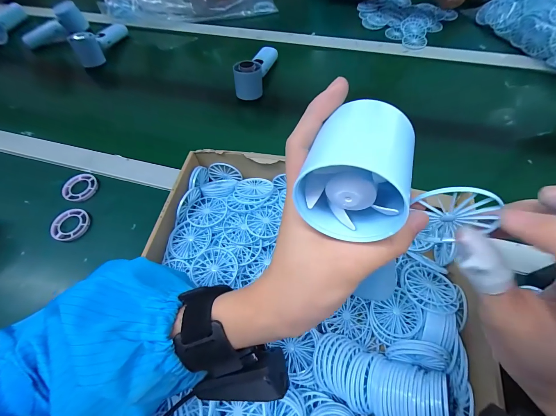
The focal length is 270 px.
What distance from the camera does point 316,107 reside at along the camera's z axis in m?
0.145

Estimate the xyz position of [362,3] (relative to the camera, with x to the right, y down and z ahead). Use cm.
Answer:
(21.8, -52.8, 68.8)

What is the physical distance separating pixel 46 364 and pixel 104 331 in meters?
0.055

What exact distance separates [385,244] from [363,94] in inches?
25.21

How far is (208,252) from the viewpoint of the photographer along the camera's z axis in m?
0.315

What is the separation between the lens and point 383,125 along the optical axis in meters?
0.136

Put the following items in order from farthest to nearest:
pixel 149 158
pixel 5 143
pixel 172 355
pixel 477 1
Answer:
pixel 149 158 > pixel 477 1 > pixel 5 143 > pixel 172 355

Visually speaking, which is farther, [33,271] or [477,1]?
[477,1]

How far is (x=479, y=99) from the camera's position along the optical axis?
635 mm

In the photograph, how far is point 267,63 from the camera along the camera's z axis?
561mm

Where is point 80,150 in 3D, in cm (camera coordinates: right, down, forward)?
(-35.8, -10.4, 48.3)

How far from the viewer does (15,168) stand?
469 mm

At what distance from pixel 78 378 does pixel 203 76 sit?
95.2cm

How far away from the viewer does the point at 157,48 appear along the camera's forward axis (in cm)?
77.0

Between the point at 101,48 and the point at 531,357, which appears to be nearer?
the point at 531,357

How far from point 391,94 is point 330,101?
61.9 centimetres

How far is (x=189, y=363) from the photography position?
0.178 meters

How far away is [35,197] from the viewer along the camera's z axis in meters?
0.452

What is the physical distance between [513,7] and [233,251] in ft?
2.495

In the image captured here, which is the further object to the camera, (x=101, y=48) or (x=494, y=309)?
(x=101, y=48)

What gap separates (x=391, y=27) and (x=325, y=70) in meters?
0.179

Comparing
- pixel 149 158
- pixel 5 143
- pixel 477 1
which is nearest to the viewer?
pixel 5 143

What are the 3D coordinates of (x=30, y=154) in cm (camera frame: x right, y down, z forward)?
(-46.4, -10.0, 50.1)
